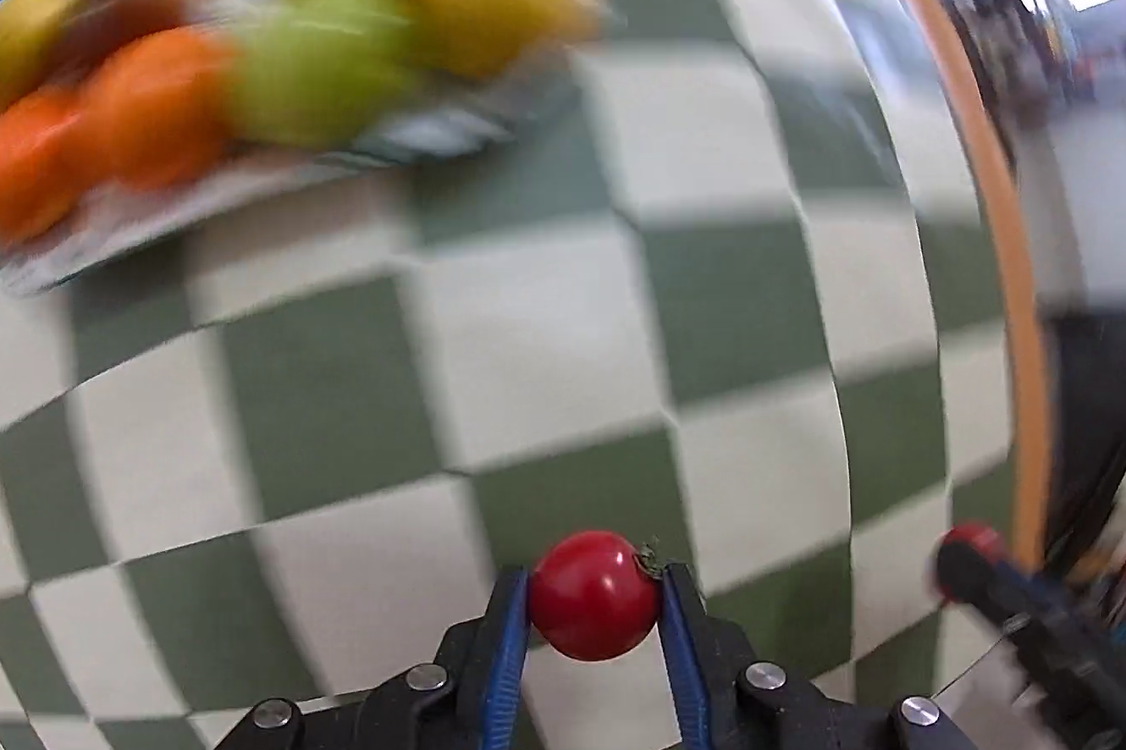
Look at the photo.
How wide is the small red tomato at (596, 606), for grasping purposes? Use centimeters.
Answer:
about 2.8 centimeters
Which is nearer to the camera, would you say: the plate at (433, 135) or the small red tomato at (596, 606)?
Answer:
the small red tomato
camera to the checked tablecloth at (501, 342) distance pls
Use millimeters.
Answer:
about 175 millimeters
